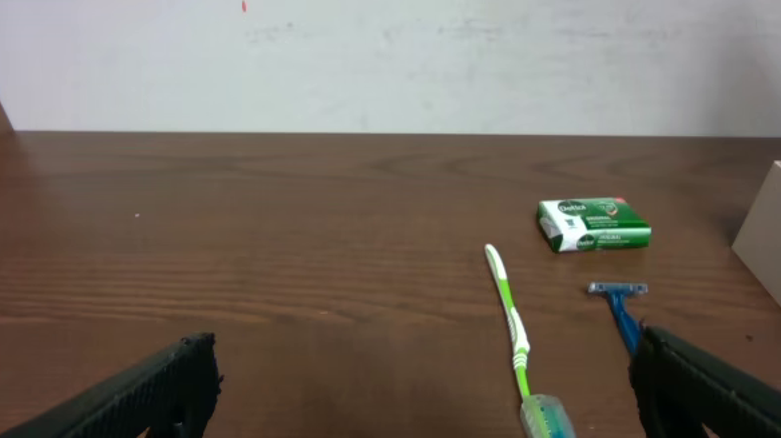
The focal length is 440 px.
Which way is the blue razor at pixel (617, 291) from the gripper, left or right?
Right.
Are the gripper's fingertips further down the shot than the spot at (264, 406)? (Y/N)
N.
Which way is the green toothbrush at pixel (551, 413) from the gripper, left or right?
Right.
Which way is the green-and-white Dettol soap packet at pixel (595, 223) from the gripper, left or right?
Right.
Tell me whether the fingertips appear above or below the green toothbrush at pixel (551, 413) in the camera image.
Above.
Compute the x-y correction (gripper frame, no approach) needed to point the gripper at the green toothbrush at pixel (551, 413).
Right: 0.078 metres, down: 0.148 metres.
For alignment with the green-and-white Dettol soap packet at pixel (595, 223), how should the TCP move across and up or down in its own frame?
Right: 0.159 metres, down: 0.117 metres.
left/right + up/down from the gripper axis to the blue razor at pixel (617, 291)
Right: 0.157 metres, down: 0.143 metres.
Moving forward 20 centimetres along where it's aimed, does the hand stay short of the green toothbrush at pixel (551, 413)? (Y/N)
N.
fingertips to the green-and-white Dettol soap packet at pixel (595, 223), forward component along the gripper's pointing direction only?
0.266 metres.
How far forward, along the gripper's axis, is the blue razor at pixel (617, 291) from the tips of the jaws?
0.202 metres.
